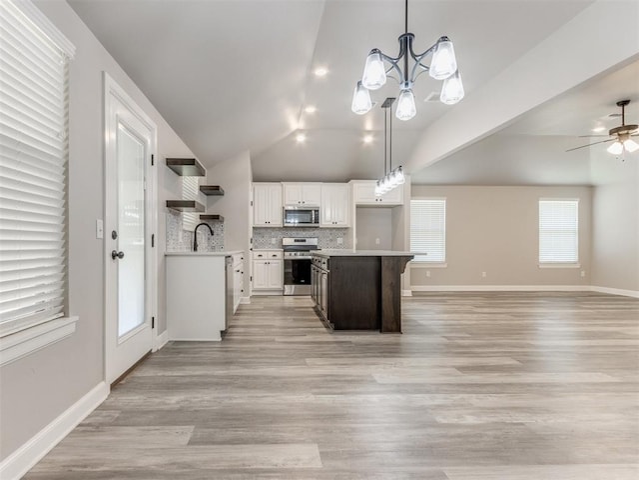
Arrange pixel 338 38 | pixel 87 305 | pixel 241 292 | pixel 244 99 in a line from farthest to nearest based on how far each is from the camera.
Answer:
pixel 241 292
pixel 244 99
pixel 338 38
pixel 87 305

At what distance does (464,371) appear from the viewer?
9.66ft

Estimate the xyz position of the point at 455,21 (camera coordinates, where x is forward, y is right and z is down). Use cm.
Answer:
(324, 119, -191)

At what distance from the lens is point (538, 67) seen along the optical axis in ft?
11.6

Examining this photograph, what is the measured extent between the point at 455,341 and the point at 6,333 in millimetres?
3642

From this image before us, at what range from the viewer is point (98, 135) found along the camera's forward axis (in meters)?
2.32

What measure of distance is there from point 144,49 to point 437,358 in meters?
3.37

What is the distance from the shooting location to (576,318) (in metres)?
5.16

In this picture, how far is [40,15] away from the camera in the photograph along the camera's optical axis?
170 centimetres

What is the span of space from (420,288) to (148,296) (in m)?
6.10

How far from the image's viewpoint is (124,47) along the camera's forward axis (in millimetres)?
2510

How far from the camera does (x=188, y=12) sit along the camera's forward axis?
2488 mm

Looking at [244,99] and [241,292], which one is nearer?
[244,99]

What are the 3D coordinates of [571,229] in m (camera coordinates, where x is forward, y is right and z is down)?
(8.34, 5.66, -0.24)

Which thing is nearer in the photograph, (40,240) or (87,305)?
(40,240)

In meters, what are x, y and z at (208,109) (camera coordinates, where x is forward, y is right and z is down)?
(4.09, -1.22, -1.43)

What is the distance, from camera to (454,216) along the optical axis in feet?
26.9

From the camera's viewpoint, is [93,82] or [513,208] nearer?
[93,82]

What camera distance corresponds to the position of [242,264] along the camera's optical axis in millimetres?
6184

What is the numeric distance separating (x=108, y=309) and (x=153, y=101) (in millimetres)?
1988

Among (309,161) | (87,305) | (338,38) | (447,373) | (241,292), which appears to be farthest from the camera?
(309,161)

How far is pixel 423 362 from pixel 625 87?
3845 mm

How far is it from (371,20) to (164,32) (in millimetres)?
1766
